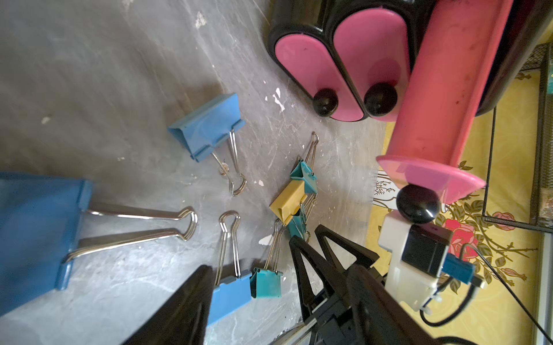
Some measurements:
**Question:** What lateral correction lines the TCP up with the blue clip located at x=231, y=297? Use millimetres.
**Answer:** 40 mm left.

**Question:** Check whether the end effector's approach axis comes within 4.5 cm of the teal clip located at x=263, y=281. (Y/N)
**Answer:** N

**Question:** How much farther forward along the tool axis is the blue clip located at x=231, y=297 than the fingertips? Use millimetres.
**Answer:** Around 39 mm to go.

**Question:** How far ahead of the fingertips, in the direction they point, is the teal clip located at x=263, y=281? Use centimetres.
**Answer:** It's 7.2 cm.

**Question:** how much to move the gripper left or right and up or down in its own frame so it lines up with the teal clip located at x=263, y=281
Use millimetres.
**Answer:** Move 15 mm left and 108 mm down.

